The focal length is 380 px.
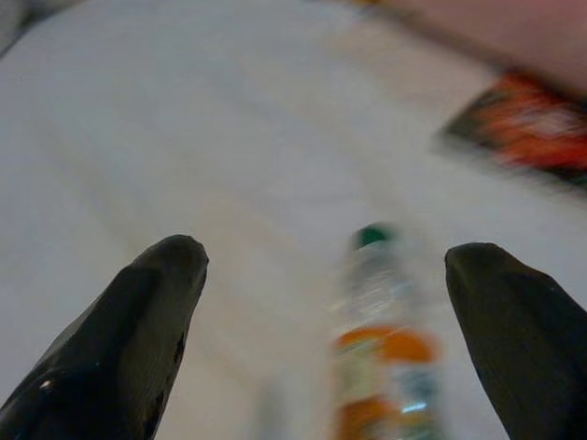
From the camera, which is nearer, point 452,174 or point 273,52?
point 452,174

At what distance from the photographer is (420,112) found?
369 millimetres

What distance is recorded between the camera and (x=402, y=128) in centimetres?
35.8

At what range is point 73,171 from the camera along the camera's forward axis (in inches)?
16.15

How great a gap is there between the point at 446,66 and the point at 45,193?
44.4 cm

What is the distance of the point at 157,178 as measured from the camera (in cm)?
37.5

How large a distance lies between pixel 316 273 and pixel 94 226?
212 millimetres

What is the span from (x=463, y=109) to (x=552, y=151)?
0.085 m

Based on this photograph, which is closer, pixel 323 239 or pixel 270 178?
pixel 323 239

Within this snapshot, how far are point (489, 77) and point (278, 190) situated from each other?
0.240m

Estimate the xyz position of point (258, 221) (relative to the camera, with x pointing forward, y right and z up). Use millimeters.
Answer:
(314, -29, -1)

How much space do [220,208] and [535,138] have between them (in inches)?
10.54

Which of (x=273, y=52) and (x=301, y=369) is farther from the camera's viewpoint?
(x=273, y=52)

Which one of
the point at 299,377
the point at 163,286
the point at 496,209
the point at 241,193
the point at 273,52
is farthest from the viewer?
the point at 273,52

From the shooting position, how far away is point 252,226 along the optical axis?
31.2 centimetres

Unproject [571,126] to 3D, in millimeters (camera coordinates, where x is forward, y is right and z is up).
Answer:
(309, 227, 77)

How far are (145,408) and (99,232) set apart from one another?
0.309 meters

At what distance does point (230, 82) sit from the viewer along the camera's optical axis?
1.565 feet

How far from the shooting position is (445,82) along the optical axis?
1.291 feet

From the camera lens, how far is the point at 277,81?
458 mm

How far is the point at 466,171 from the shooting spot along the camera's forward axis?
0.305 meters

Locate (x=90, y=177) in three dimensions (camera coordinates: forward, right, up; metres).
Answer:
(0.396, -0.211, 0.044)

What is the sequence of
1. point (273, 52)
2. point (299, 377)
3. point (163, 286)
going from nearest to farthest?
point (163, 286)
point (299, 377)
point (273, 52)
